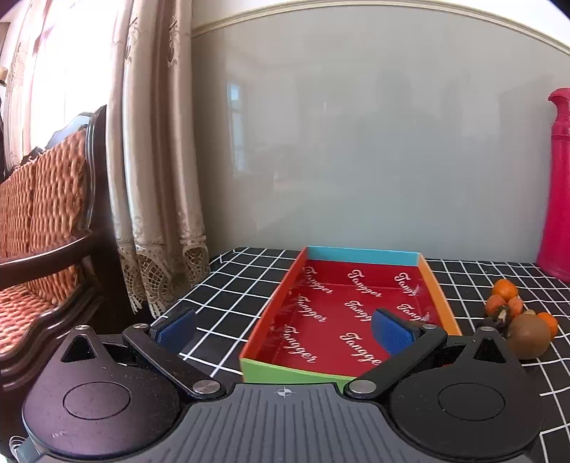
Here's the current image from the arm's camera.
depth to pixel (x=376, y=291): 36.1 centimetres
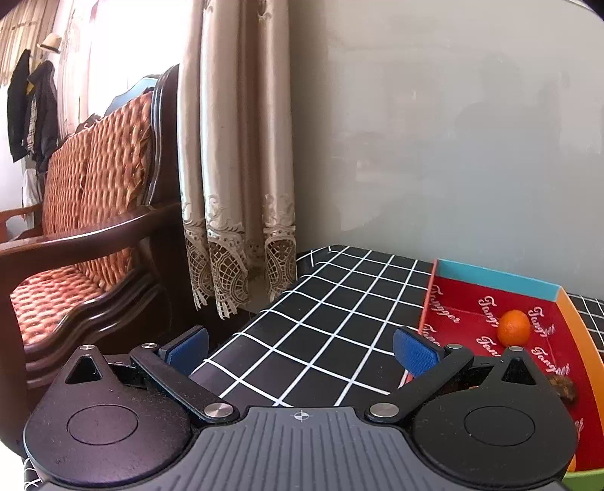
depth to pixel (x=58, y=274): 74.2 centimetres
